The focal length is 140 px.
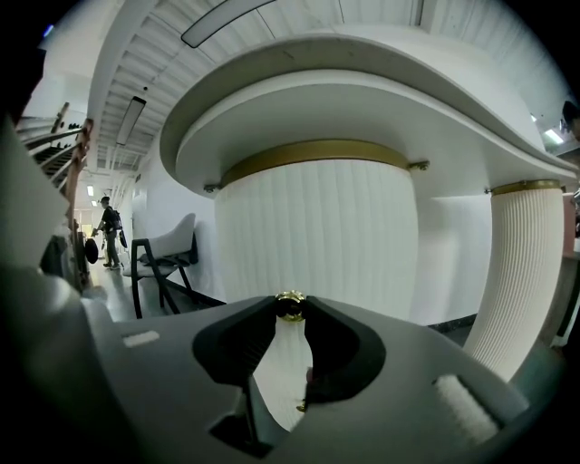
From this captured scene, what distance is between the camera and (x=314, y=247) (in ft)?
0.351

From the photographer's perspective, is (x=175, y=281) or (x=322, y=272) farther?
(x=175, y=281)

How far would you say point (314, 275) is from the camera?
0.352 ft

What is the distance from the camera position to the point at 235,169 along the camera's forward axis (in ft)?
0.416

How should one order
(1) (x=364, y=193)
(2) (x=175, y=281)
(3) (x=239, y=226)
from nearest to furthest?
(1) (x=364, y=193)
(3) (x=239, y=226)
(2) (x=175, y=281)

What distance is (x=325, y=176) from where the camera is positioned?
10.4 cm

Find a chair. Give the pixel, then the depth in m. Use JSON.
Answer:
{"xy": [169, 258], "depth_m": 0.667}

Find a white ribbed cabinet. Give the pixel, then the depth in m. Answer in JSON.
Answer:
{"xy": [316, 236], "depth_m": 0.106}

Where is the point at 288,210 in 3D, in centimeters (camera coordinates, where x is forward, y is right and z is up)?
(10.9, -0.3, 1.6)

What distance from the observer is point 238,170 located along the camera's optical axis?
12.4 centimetres

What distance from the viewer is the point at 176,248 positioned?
0.665 m

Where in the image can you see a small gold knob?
(291, 304)

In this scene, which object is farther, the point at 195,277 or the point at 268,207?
the point at 195,277

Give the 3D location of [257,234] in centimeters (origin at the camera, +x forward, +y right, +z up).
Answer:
(11.7, -3.0, -0.4)

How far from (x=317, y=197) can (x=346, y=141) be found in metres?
0.057

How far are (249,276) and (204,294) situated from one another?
120.5cm

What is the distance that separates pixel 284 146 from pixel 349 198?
0.232 ft

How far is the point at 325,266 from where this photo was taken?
106 millimetres

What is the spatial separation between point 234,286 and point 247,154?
0.449 ft

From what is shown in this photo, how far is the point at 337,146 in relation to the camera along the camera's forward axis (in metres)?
0.103
